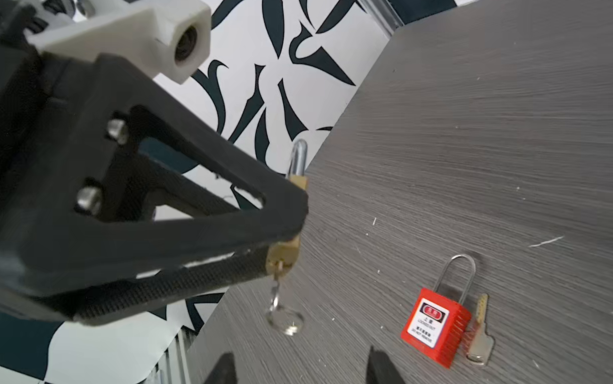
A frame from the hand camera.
need distance point (434, 26) to point (135, 373)
Measure in centimetres. -> Approx. 80.6 centimetres.
Out of point (554, 146) and point (247, 38), which is closer in? -> Point (554, 146).
Tell me the distance from the viewpoint to point (434, 26). Measure in centimetres. -> Approx. 58.0 centimetres.
Point (66, 195) nearer to the lens than point (299, 367)? Yes or no? -> Yes.
Work out how far point (135, 373) is from the camera's viewpoint. Measure in centimetres. -> Approx. 64.5 centimetres.
